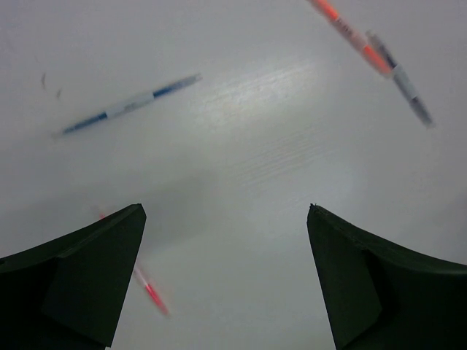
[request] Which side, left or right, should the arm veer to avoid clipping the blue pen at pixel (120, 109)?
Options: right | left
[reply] right
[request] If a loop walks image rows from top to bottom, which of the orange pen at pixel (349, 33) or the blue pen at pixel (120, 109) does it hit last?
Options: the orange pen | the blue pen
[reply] the blue pen
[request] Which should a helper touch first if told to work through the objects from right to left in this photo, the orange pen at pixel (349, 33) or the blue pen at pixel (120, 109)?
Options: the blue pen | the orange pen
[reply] the orange pen
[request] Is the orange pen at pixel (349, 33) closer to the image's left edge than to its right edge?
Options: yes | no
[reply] no
